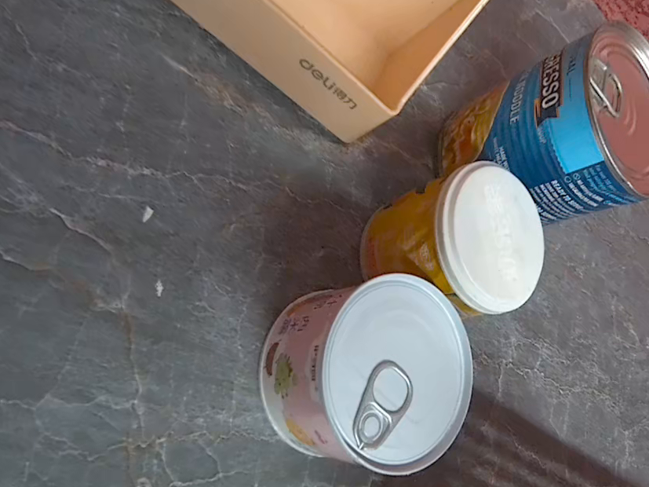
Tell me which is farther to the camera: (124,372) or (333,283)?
(333,283)

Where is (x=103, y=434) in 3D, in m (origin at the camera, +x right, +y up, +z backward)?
(-0.080, -0.068, -0.218)

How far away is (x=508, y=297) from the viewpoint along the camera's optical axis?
9.05 inches

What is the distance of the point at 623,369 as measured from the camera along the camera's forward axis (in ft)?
1.254

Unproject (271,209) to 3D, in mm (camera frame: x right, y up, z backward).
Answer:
(-23, 15, -266)

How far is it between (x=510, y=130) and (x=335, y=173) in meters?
0.095

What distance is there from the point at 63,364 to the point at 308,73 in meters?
0.150

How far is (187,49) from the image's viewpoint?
262 mm

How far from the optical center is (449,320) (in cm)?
22.6

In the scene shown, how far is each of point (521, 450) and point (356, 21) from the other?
0.855ft

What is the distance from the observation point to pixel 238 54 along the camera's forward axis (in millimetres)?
266

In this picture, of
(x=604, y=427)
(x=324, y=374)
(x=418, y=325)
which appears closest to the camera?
(x=324, y=374)

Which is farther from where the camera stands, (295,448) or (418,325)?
(295,448)

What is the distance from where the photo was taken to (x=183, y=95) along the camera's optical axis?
0.842ft

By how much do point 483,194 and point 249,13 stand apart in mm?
124

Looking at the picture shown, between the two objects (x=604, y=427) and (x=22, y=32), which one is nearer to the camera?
(x=22, y=32)

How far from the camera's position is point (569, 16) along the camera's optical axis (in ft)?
1.390

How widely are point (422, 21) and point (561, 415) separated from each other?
255 millimetres

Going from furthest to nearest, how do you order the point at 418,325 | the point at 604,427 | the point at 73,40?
the point at 604,427, the point at 73,40, the point at 418,325

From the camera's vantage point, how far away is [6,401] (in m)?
0.208

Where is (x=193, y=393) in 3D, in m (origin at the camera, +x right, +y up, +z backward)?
(-0.052, -0.059, -0.235)

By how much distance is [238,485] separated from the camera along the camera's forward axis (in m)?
0.236

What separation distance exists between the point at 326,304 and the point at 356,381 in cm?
3.2
